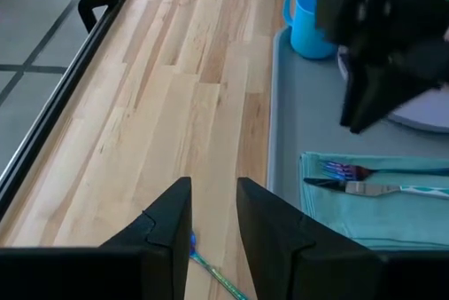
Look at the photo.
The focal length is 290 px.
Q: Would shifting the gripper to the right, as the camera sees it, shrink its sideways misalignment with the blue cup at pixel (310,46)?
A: yes
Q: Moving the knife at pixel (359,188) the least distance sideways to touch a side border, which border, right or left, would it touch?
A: right
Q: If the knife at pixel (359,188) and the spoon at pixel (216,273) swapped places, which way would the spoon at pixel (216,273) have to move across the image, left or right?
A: right
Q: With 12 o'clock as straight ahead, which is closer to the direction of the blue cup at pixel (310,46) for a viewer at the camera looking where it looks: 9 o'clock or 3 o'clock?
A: 3 o'clock
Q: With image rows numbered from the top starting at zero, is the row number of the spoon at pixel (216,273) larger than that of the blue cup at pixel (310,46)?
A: yes
